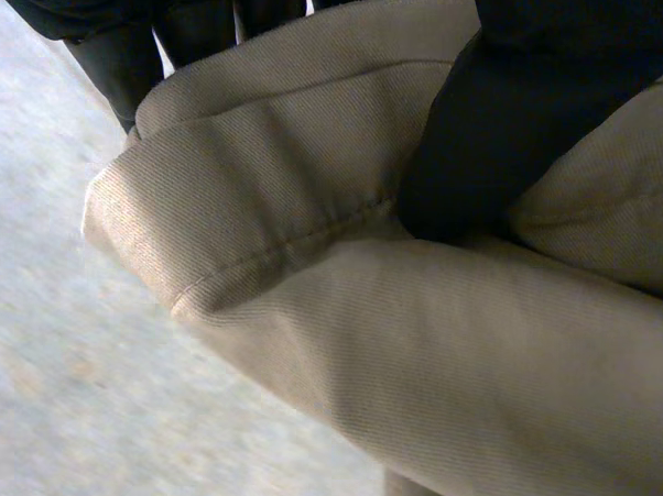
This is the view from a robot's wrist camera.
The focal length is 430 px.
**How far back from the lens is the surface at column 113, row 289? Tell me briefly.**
Looking through the camera, the surface at column 113, row 289 is about 22.4 inches away.

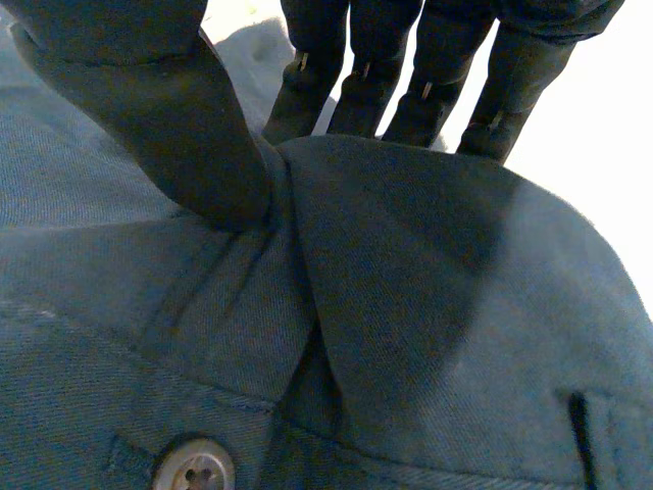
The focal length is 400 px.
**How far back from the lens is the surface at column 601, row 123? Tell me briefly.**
Looking through the camera, the surface at column 601, row 123 is about 21.6 inches away.

